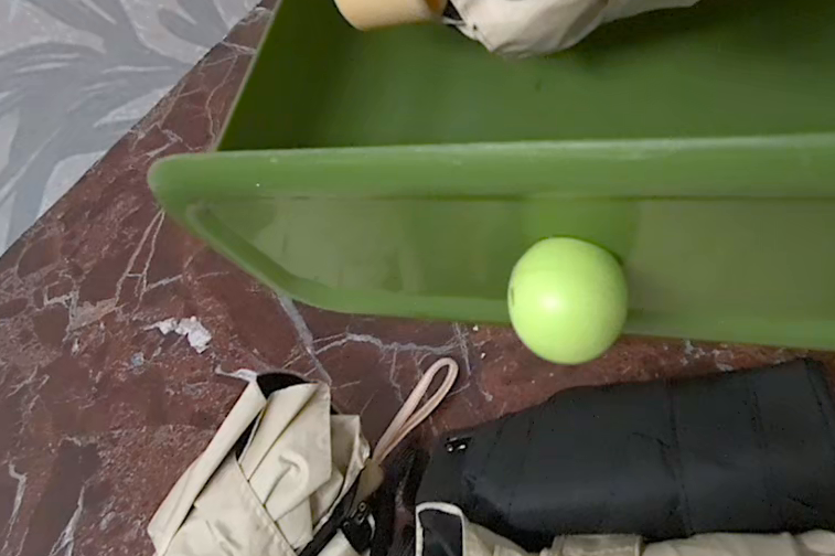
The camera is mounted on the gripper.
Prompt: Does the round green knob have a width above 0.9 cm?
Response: Yes

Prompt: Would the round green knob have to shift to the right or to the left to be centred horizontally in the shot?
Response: Left

